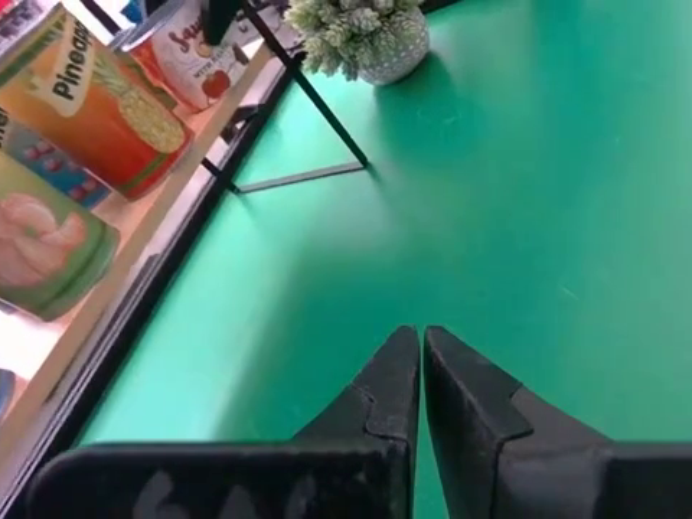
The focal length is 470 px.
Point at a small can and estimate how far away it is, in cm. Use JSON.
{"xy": [35, 144], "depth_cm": 28.3}
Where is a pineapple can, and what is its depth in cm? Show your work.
Location: (64, 85)
Opposite edges: (58, 145), (126, 70)
Span in the image = √((126 − 58)² + (145 − 70)²) = 101 px
Real span ≈ 5.8 cm
Depth = focal length × real span / span in the image = 470 × 5.8 / 101 = 27.0 cm
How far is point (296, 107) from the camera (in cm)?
63.3
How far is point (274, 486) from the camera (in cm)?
3.6
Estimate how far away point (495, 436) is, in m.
0.059
